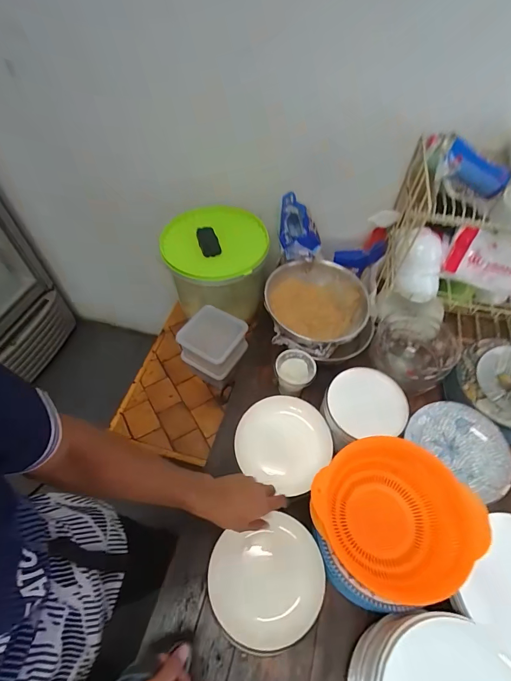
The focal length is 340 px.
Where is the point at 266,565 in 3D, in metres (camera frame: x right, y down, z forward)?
(0.019, 0.382, 0.584)

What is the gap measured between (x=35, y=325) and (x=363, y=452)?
64.47 inches

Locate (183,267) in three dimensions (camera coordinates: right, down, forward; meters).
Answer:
(-0.189, -0.193, 0.907)

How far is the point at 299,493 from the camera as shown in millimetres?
668

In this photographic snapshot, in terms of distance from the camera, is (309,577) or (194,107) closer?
(194,107)

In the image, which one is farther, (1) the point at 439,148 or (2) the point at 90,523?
(1) the point at 439,148

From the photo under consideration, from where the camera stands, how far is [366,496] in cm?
64.7

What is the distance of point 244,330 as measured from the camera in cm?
88.9

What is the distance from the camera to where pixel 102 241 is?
133.5 cm

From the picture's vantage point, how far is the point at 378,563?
57.3 centimetres

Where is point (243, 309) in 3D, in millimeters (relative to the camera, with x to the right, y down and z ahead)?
(-38, -98, 1078)

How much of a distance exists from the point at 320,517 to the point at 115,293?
1.395m

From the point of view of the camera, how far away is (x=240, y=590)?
573mm

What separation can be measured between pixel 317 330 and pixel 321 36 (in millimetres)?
644

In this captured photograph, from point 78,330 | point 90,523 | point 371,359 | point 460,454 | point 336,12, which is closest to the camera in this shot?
point 336,12

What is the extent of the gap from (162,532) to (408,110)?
92.2 cm

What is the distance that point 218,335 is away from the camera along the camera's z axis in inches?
35.17

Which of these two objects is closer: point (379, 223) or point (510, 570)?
point (510, 570)

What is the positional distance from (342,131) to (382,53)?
15.9cm

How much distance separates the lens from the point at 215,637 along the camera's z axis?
1.923 feet

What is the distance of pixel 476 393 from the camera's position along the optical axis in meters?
0.790

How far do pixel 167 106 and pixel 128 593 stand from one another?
865 mm

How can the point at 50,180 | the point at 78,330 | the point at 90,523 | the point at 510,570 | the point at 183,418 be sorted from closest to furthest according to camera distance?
the point at 90,523 → the point at 510,570 → the point at 183,418 → the point at 50,180 → the point at 78,330
